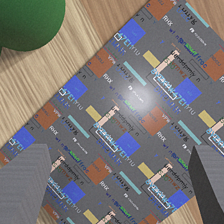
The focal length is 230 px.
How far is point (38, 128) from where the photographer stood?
0.205 metres

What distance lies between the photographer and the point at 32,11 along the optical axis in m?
0.156

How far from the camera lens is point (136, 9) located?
0.196m

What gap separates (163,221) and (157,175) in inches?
1.92

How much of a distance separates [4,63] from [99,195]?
0.494 feet

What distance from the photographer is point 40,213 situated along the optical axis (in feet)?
0.734

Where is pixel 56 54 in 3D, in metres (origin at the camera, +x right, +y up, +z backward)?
(-0.050, 0.052, -0.207)

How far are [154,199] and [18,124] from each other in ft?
0.468

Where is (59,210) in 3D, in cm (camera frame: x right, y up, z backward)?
(-4.8, -9.1, -21.0)

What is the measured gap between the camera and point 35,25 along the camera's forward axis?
0.554ft

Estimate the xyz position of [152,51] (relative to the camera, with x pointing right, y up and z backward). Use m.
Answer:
(0.034, 0.050, -0.187)

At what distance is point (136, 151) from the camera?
196 mm

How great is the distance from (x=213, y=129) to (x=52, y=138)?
5.44 inches

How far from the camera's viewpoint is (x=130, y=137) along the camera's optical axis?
0.195 m

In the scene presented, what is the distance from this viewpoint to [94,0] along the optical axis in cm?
20.0

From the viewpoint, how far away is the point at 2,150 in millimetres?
212
